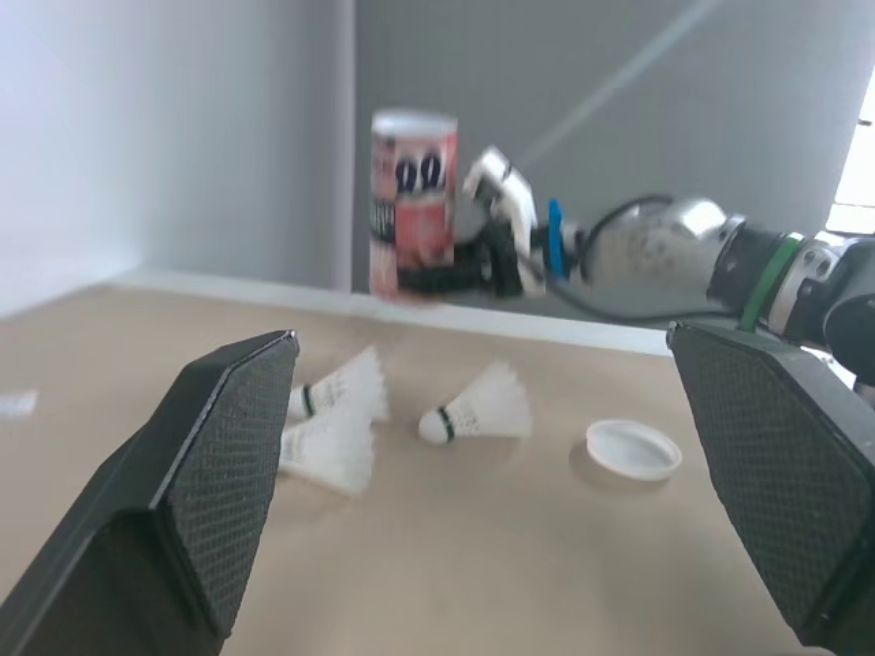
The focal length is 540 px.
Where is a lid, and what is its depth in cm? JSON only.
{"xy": [633, 450], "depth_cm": 38.4}
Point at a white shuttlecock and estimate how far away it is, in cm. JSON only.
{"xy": [490, 409], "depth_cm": 38.7}
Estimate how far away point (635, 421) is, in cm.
42.4
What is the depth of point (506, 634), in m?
0.242
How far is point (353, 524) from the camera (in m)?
0.308
